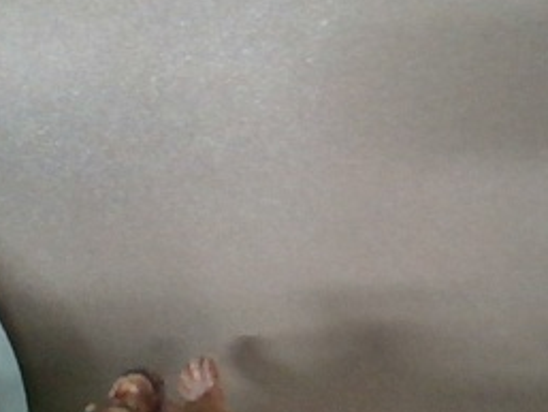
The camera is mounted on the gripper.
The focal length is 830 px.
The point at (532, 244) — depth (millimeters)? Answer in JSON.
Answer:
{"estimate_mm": 181}
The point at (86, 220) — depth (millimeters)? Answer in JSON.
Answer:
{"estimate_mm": 203}
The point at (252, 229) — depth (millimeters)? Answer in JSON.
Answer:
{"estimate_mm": 194}
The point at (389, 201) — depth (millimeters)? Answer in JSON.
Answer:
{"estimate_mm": 187}
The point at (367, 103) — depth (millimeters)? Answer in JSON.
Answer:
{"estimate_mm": 184}
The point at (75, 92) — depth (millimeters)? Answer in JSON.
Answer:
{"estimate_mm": 198}
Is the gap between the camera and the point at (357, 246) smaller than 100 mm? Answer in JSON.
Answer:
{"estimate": false}
